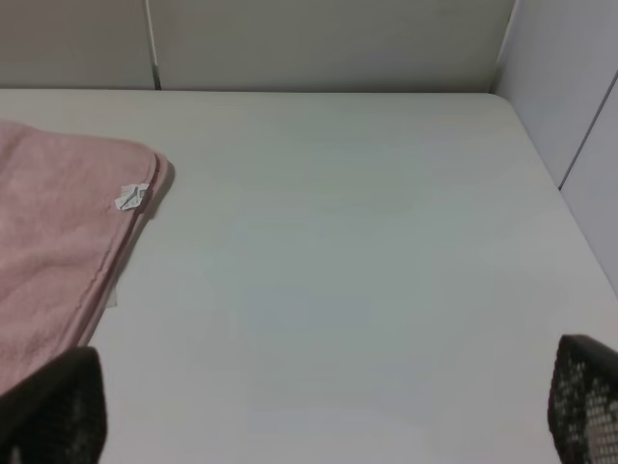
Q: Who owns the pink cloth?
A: I can't tell from the photo.
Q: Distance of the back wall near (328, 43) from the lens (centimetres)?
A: 70.1 cm
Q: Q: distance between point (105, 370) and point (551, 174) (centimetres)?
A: 46.6 cm
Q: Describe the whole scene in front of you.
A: A pink cloth with small pale tags lies at the left of a plain white table, and the rest of the tabletop is bare. Light grey walls or panels stand behind the table and along its right side. My two dark gripper fingers show at the lower corners of the view.
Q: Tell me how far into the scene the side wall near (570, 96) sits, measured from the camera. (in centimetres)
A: 58.1 cm
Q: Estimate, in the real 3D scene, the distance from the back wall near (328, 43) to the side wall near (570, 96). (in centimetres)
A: 27.7 cm
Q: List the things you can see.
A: Pink cloth with tags, white table, grey walls, dark gripper fingers.
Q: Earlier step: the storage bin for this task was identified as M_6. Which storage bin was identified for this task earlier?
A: M_6
